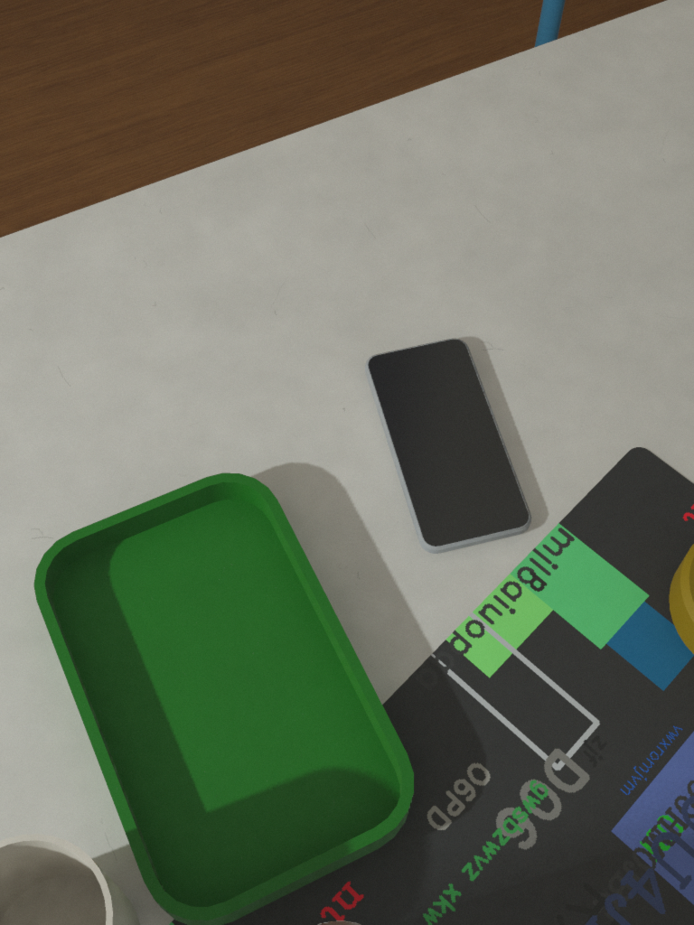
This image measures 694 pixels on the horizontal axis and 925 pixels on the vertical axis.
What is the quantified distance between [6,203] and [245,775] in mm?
1208

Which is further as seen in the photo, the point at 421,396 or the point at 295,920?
the point at 421,396

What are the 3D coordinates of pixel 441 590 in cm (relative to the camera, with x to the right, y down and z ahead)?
(5.8, 7.8, 71.9)

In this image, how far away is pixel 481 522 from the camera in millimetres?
733

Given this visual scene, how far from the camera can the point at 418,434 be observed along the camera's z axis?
2.503ft

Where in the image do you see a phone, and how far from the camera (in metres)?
[446,446], 0.759 metres

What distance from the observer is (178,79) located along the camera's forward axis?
177.7cm

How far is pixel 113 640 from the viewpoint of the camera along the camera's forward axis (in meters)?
0.698

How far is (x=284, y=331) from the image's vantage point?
81.2 cm

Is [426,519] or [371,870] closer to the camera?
[371,870]

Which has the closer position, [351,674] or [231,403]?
[351,674]

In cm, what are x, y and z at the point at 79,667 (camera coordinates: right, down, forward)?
(-15.7, 12.0, 69.0)

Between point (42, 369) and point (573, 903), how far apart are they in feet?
1.546

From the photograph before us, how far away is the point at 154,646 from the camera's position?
697 millimetres

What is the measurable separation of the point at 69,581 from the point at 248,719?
14.1 centimetres

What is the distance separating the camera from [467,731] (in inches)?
26.64

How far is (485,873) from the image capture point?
0.639 meters

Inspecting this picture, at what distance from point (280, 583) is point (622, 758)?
22.3cm
